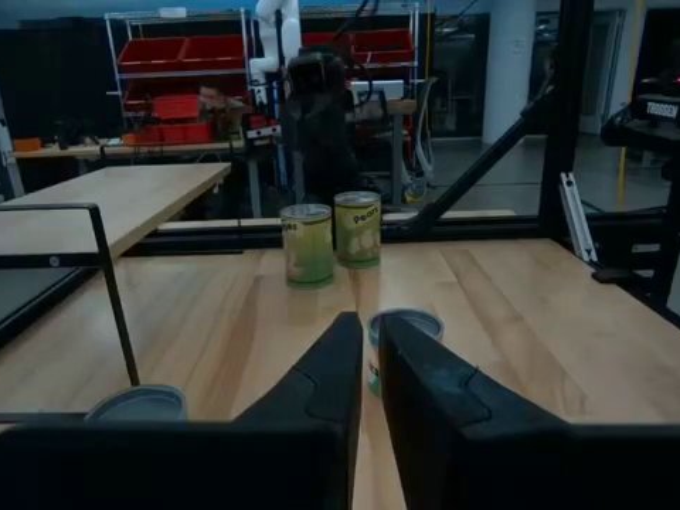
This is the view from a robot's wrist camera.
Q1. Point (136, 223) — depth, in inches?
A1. 15.3

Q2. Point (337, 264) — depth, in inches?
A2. 27.1

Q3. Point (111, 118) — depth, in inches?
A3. 161.8

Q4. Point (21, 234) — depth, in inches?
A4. 14.7

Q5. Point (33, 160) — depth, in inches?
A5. 120.6

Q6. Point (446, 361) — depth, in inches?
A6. 3.1

